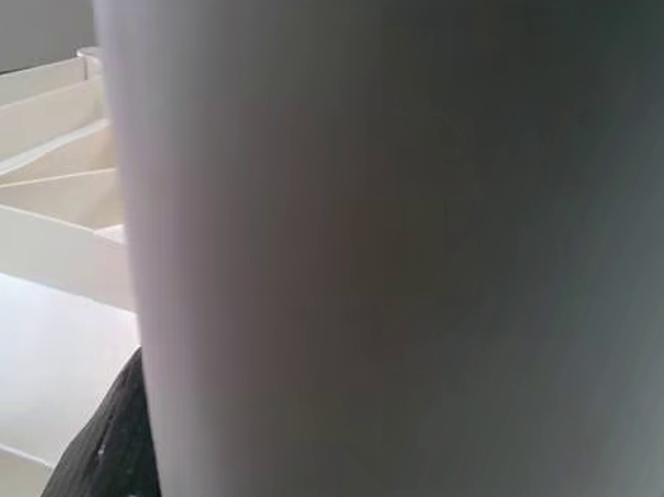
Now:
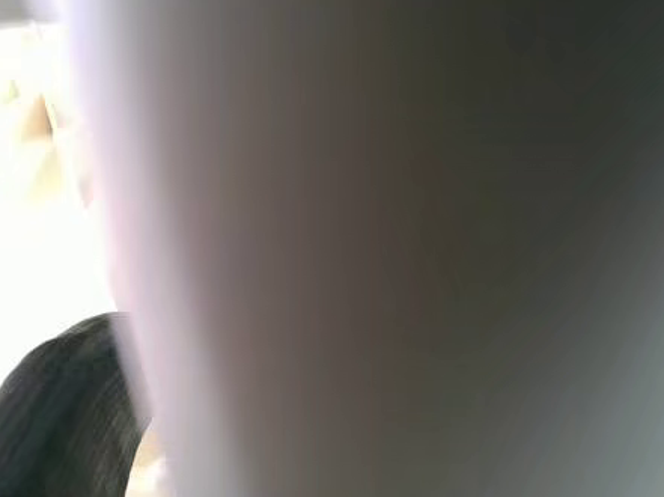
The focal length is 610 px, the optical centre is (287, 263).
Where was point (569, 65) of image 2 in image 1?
out of view
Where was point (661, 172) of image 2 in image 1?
out of view
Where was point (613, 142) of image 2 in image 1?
out of view
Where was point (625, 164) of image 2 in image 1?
out of view
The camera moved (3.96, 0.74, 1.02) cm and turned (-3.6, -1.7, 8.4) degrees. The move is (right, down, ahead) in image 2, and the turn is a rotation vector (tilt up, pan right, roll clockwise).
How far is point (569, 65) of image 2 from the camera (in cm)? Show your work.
In image 1: out of view, so can't triangulate
Depth by eye ≈ 3.9 cm
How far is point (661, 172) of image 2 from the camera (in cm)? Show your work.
In image 1: out of view, so can't triangulate
Depth by eye ≈ 4.4 cm
